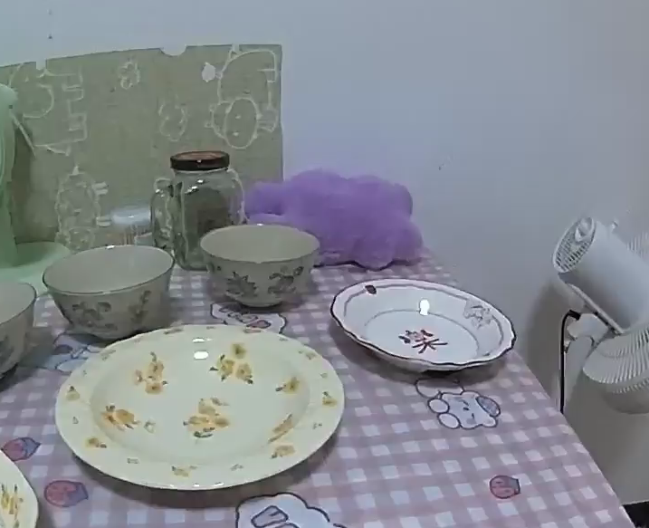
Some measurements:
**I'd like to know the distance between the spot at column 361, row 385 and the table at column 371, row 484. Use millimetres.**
The actual distance between the spot at column 361, row 385 and the table at column 371, row 484 is close to 122 millimetres.

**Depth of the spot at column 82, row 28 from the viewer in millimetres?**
Measured from the camera, the spot at column 82, row 28 is 653 millimetres away.

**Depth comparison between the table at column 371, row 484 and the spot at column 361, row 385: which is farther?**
Comparing the table at column 371, row 484 with the spot at column 361, row 385, the object at greater depth is the spot at column 361, row 385.

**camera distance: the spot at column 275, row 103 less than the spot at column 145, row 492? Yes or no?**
no

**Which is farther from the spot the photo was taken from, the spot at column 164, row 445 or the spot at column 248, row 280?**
Of the pair the spot at column 164, row 445 and the spot at column 248, row 280, the one farther out is the spot at column 248, row 280.

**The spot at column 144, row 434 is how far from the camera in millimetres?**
The spot at column 144, row 434 is at a depth of 367 millimetres.

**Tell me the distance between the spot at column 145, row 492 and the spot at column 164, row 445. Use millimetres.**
The actual distance between the spot at column 145, row 492 and the spot at column 164, row 445 is close to 44 millimetres.

